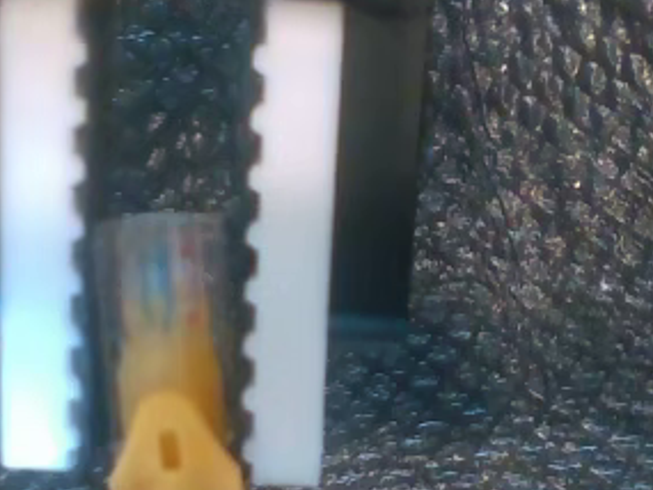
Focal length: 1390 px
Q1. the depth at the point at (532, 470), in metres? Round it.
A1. About 0.38 m

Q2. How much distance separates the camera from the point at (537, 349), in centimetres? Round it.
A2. About 39 cm

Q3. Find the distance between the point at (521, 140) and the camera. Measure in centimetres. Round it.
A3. About 40 cm

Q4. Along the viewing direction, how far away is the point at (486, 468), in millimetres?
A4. About 384 mm

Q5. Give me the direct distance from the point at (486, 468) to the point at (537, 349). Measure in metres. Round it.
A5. About 0.04 m

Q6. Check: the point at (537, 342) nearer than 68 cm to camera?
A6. Yes

